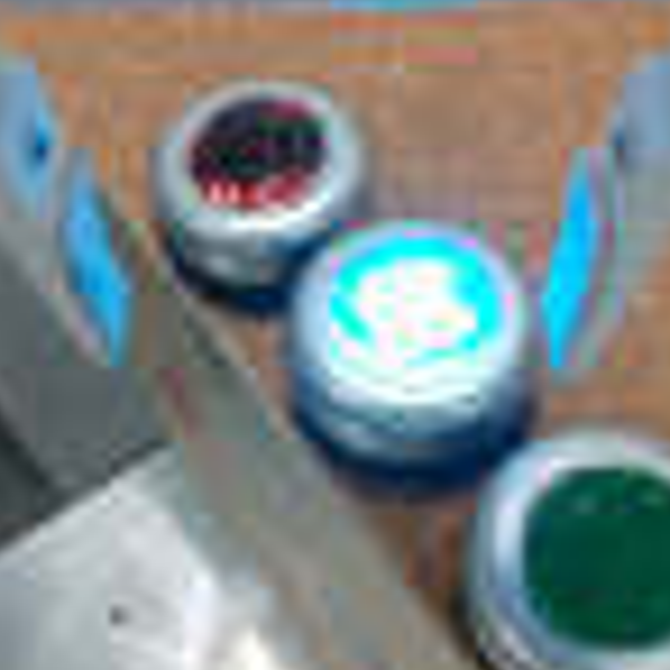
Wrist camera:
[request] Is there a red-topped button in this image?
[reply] yes
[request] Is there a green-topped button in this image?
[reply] yes
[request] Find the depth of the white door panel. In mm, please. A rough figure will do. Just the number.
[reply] no white door panel in view
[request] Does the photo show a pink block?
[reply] no
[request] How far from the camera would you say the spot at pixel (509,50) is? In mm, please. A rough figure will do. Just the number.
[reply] 358
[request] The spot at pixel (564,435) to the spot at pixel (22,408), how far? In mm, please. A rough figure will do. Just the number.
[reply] 1344
